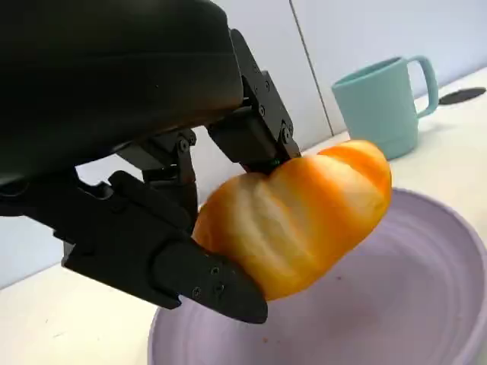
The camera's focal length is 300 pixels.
1. Any idea how wide the mug is?
~111 millimetres
2. How distant is the mug at (374, 98) from the lilac plate at (401, 302)?
~223 millimetres
3. i need the depth for the lilac plate
~170 millimetres
